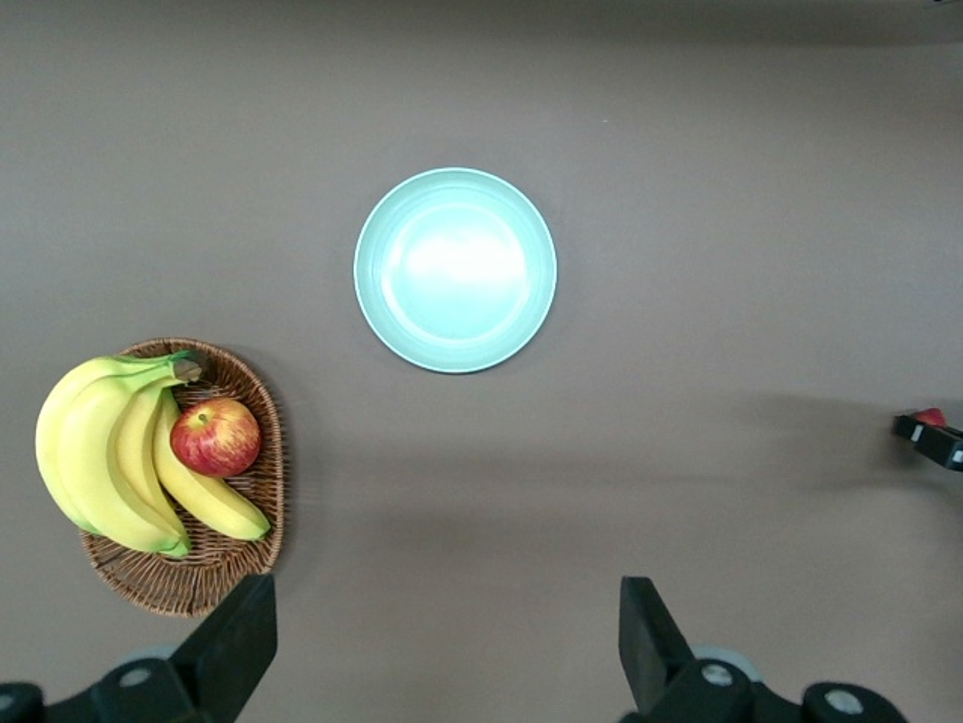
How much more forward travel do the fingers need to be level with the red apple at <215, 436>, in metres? 0.361
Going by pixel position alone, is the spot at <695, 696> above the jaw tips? no
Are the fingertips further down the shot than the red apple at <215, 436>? yes
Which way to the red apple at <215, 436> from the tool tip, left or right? left
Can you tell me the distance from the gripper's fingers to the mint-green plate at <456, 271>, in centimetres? 44.7
